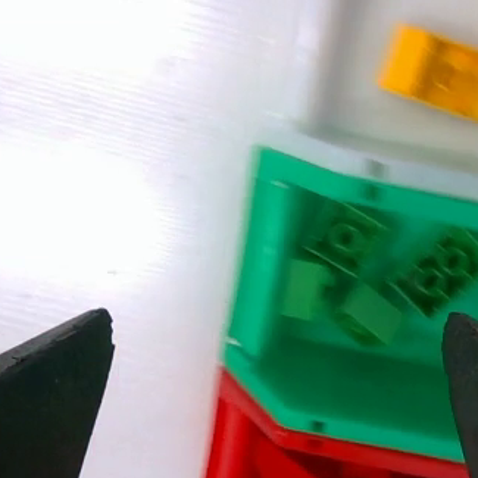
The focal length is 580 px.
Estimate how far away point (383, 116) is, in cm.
30.2
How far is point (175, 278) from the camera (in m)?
0.34
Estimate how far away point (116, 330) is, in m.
0.35
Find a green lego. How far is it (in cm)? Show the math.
Location: (366, 315)
Opposite edges: (346, 299), (392, 337)
Size in pixels = sqrt((392 - 346)**2 + (337 - 299)**2) = 60 px
Physical size ~ 3.2 cm
Depth = focal length * physical size / size in pixels = 580 * 3.2 / 60 = 30.9 cm
